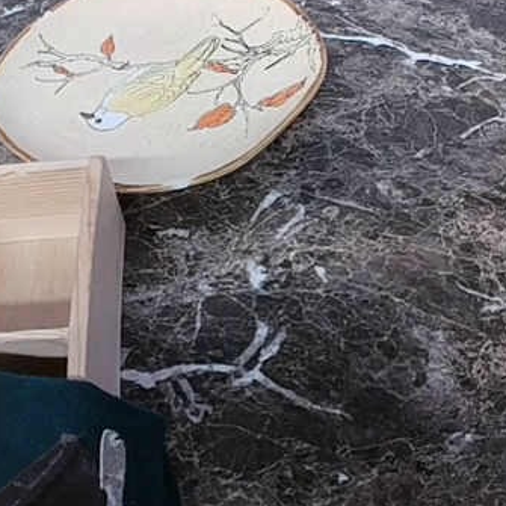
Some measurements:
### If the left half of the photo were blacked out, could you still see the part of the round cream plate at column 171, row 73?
no

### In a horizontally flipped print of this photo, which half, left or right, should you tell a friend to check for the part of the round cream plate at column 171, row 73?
right

